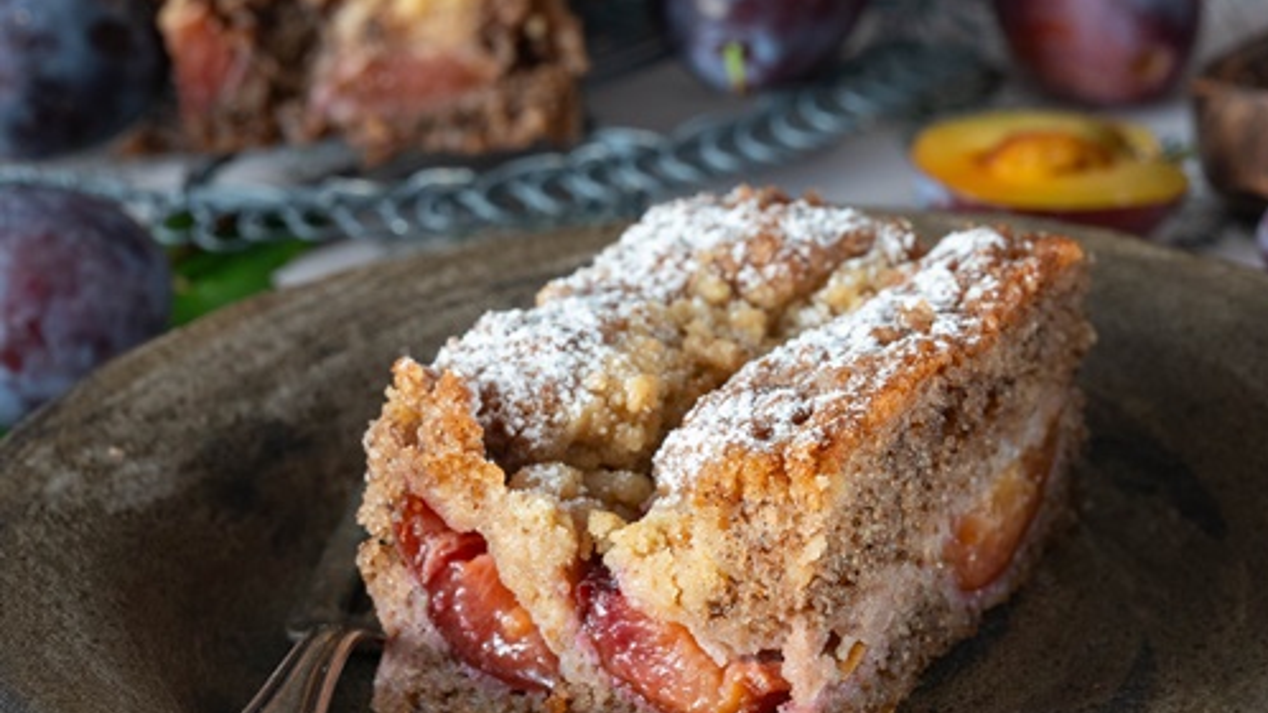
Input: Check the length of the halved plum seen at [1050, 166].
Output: around 47 mm
